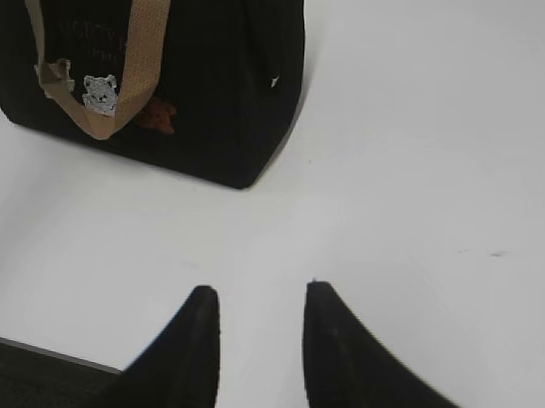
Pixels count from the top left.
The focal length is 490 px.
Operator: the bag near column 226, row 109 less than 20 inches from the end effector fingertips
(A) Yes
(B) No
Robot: (A) Yes
